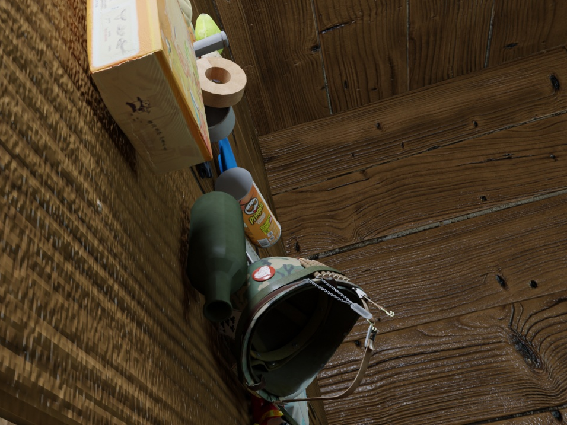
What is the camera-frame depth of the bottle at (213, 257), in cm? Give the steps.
Opposite edges: (217, 191), (216, 322)
True size across the line of sight ≈ 15.8 cm
Size in the image = √((217 − 216)² + (322 − 191)²) = 131 px
Focal length ≈ 540 px
Depth = focal length × true size / size in the image = 540 × 15.8 / 131 = 65.1 cm
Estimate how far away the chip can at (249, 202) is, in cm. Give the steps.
Opposite edges: (224, 171), (275, 243)
True size across the line of sight ≈ 18.0 cm
Size in the image = √((275 − 224)² + (243 − 171)²) = 88 px
Depth = focal length × true size / size in the image = 540 × 18.0 / 88 = 110.5 cm
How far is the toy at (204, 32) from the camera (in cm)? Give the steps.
Opposite edges: (205, 13), (211, 56)
True size across the line of sight ≈ 7.8 cm
Size in the image = √((211 − 205)² + (56 − 13)²) = 43 px
Depth = focal length × true size / size in the image = 540 × 7.8 / 43 = 98.0 cm
